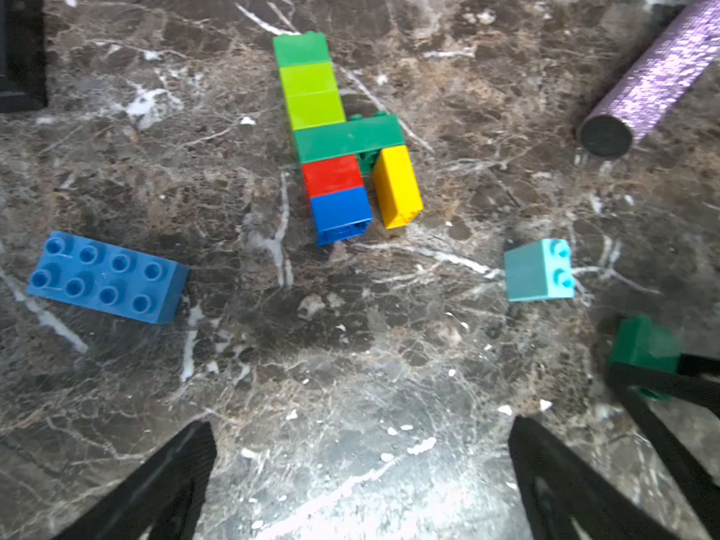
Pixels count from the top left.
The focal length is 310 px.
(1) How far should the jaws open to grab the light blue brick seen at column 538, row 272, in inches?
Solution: That'd be about 1.5 inches.
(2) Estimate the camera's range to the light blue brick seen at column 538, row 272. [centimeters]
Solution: Approximately 18.1 centimeters.
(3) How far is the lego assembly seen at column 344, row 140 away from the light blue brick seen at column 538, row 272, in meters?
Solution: Around 0.135 meters.
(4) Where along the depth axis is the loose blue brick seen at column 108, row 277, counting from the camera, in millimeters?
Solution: Maybe 158 millimeters.
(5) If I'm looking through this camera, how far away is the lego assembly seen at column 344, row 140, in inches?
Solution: Roughly 7.0 inches.
